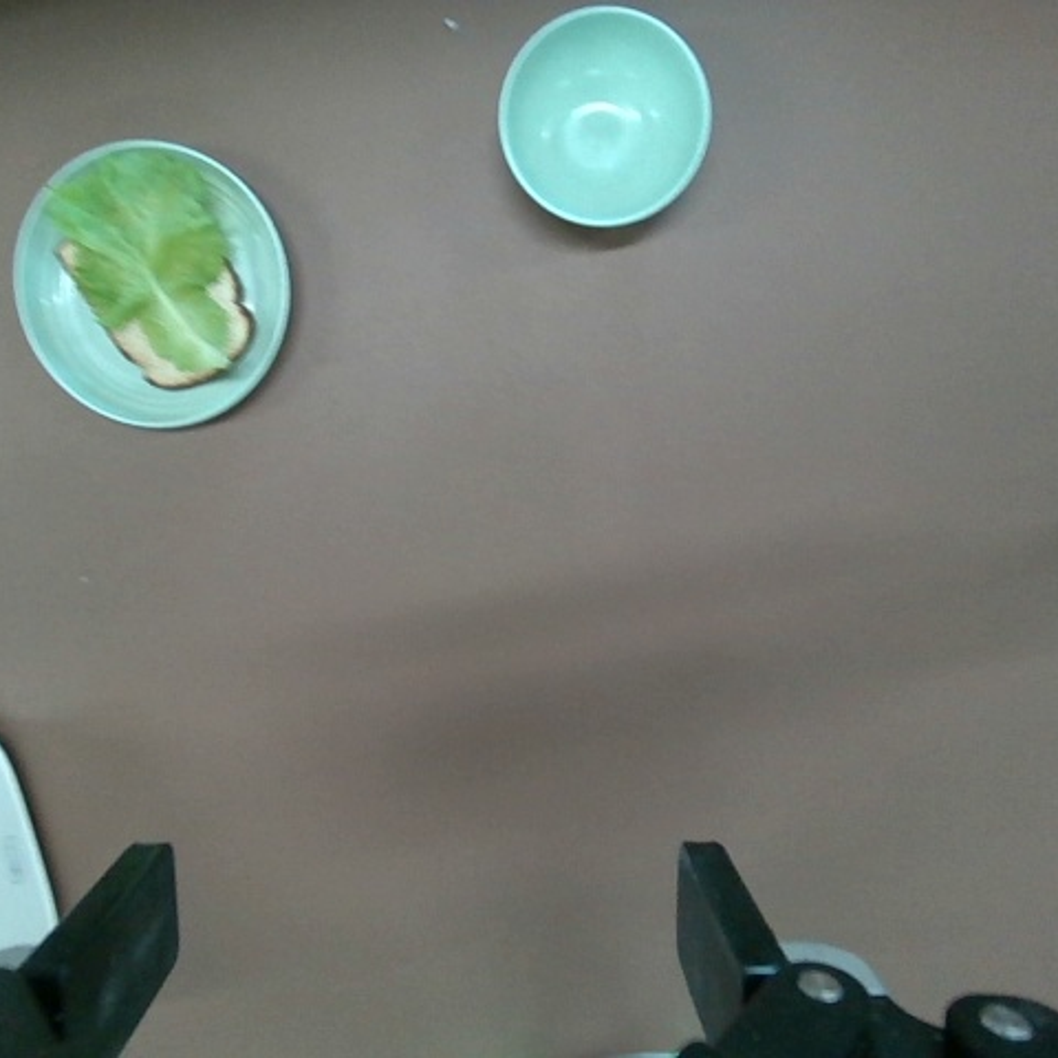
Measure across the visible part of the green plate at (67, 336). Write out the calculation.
Actual size: about 20.3 cm
Edges: (14, 284), (289, 284)
Size in pixels = 289 - 14 = 275 px
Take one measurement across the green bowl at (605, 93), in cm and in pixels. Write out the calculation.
Actual size: about 13.7 cm
Edges: (499, 116), (710, 116)
Size in pixels = 710 - 499 = 211 px
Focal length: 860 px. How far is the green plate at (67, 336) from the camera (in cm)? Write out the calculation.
Distance from the camera = focal length * actual size / size in pixels = 860 * 20.3 / 275 = 63.5 cm
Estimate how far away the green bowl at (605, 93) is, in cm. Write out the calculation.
Distance from the camera = focal length * actual size / size in pixels = 860 * 13.7 / 211 = 55.8 cm
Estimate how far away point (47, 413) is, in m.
0.650
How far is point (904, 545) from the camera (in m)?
0.633
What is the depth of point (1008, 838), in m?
0.665
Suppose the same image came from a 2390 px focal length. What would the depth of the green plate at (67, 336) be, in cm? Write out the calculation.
Distance from the camera = focal length * actual size / size in pixels = 2390 * 20.3 / 275 = 176.4 cm
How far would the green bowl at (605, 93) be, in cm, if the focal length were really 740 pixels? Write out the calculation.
Distance from the camera = focal length * actual size / size in pixels = 740 * 13.7 / 211 = 48.0 cm
